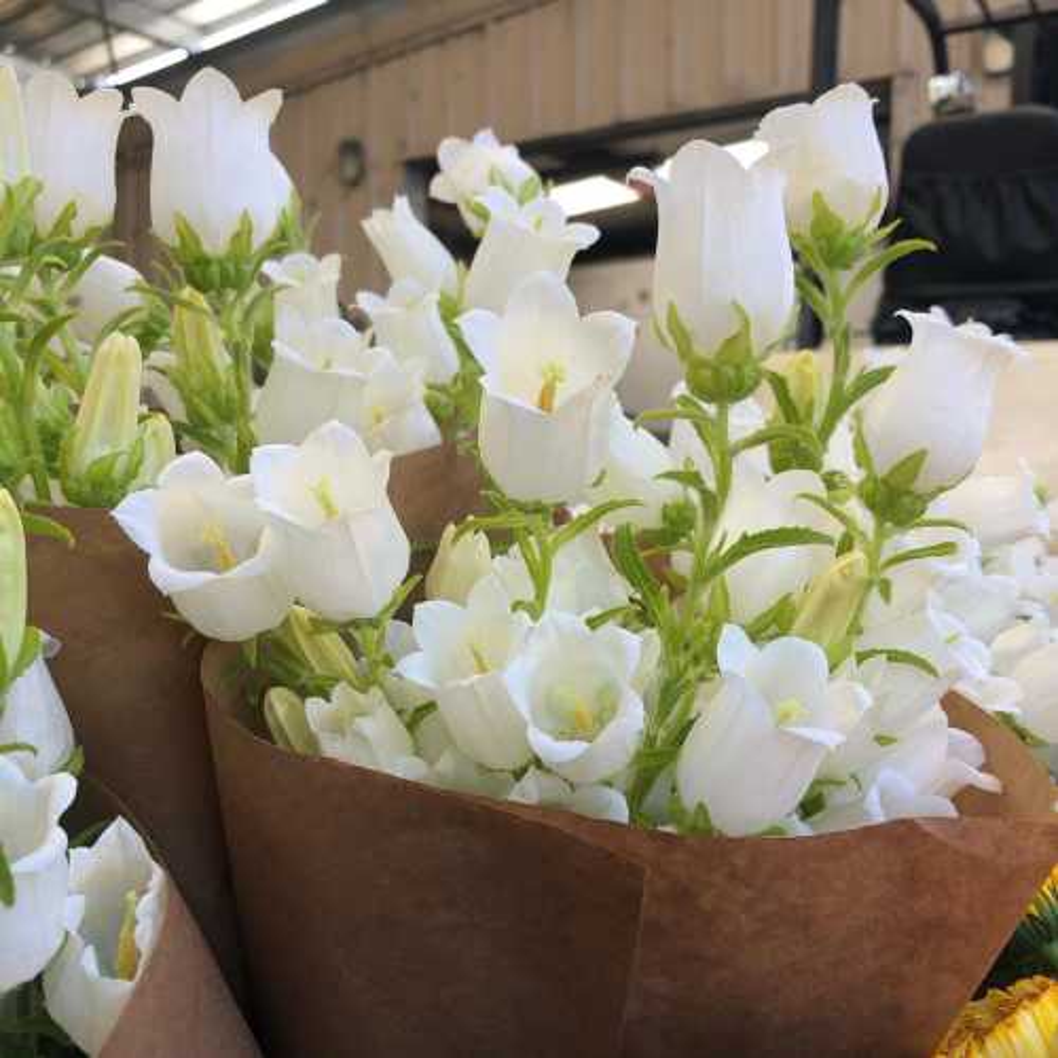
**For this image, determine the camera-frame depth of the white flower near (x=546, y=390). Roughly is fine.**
Its depth is about 483 millimeters.

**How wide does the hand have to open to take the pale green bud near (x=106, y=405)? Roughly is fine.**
Something like 15 millimeters.

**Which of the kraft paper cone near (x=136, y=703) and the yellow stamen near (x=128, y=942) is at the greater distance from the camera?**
the kraft paper cone

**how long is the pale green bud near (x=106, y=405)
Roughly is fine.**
37 millimeters, roughly.

